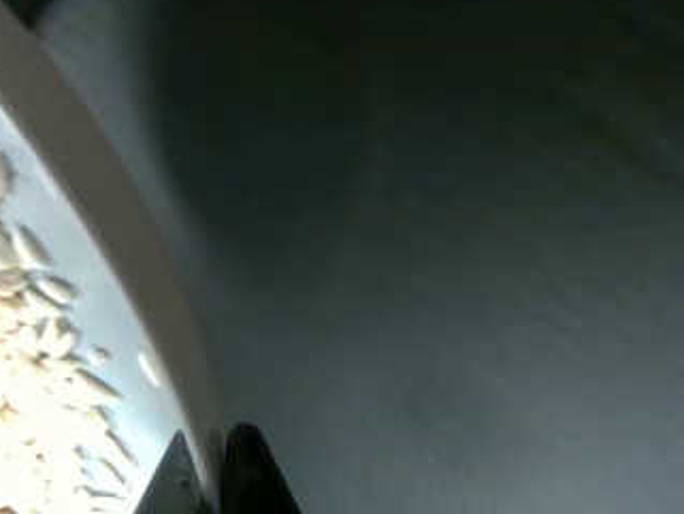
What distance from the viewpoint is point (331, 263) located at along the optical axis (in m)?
0.206

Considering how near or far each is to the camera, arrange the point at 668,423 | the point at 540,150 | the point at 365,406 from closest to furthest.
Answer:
the point at 540,150, the point at 668,423, the point at 365,406

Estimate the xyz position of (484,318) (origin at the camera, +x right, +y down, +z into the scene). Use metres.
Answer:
(0.039, 0.017, 0.203)

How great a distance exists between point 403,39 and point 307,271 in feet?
0.238

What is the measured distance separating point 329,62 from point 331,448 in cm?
12.6

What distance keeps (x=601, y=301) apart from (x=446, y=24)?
0.082 meters

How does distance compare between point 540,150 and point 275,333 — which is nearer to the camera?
point 540,150

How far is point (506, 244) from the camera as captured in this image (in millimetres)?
193

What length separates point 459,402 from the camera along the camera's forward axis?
216mm

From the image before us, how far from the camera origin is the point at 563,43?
169 millimetres

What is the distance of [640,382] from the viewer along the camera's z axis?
20.0 centimetres

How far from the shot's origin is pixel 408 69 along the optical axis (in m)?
0.179

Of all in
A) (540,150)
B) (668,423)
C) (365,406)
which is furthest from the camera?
(365,406)

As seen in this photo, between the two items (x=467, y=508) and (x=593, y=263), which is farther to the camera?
(x=467, y=508)

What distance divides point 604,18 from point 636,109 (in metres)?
0.023

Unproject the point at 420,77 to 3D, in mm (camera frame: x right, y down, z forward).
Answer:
(19, -46, 179)

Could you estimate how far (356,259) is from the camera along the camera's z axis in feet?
0.670

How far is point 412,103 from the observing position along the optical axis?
0.182m

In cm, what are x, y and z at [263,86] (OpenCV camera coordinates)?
(-2.2, -4.7, 18.8)

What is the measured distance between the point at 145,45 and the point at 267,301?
85 millimetres

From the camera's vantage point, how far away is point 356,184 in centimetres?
19.5

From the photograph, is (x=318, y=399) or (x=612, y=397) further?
(x=318, y=399)

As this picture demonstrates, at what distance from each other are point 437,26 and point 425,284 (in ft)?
0.232
